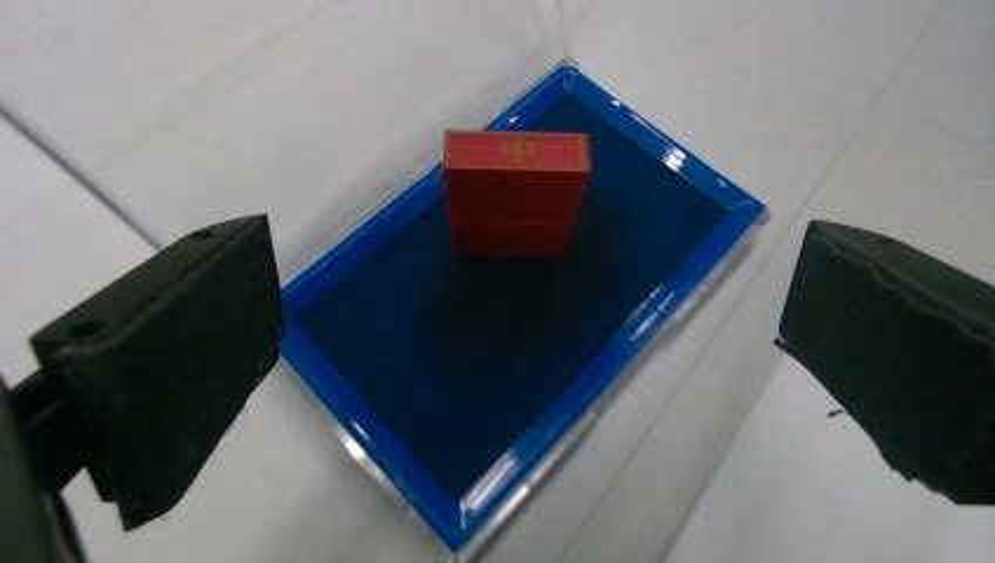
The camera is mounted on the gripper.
### i wonder if the red block is wider than 2.7 inches
Answer yes or no.
No.

### At what distance from the camera does the blue tray appear (inches)? Roughly is fine. Don't use digits.
Five inches.

### From this vantage point, how far off is the red block (inches)? Roughly is fine. Don't use digits.
Five inches.

